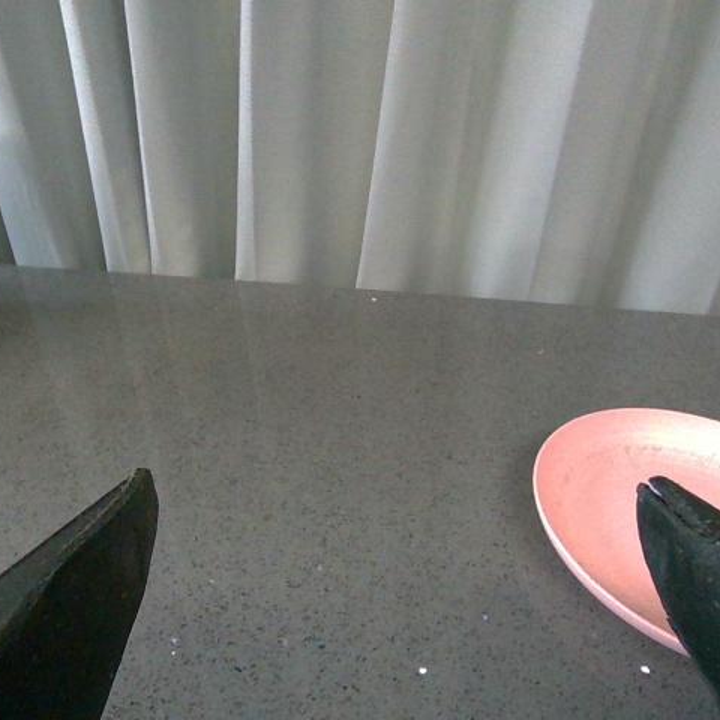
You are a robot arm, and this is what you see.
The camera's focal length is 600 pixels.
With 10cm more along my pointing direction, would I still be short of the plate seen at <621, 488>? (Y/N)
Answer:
Y.
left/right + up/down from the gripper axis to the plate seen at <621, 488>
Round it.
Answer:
You'd move 0.20m right and 0.23m down.
